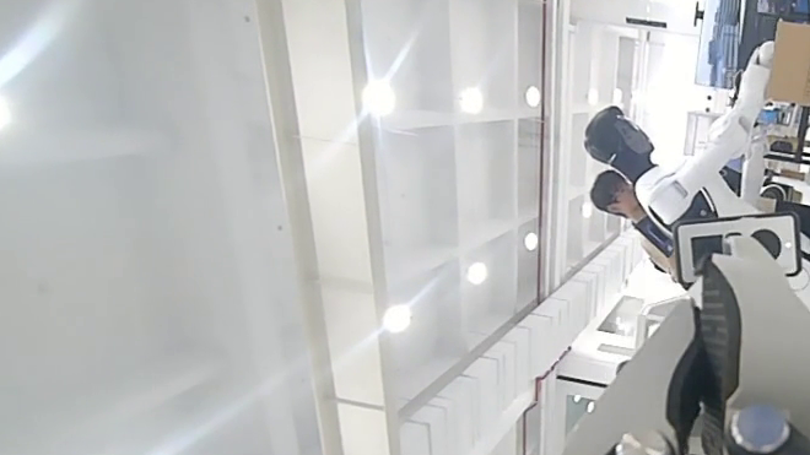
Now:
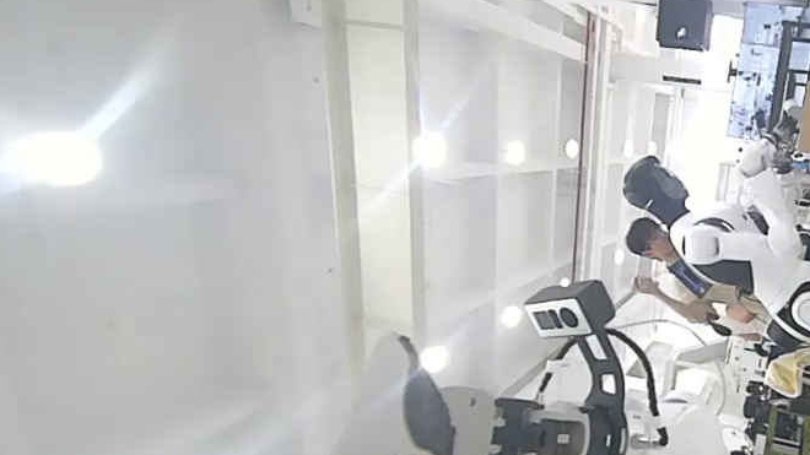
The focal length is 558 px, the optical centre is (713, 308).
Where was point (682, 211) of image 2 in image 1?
[648, 166]
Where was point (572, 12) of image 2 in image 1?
out of view
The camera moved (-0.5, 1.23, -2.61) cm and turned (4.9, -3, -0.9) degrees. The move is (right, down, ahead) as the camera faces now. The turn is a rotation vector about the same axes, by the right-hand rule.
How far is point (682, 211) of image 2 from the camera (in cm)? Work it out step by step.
In image 1: (648, 166)
Lens distortion: small
Without the rotation = (648, 166) rotated by (-4.9, 3, 0.9) degrees = (680, 216)
Shift in y = 216 - 211 = 5 px, too small to triangulate
Depth ~ 198.3 cm
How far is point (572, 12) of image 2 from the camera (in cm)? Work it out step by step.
In image 1: out of view, so can't triangulate
Depth ~ 556.6 cm
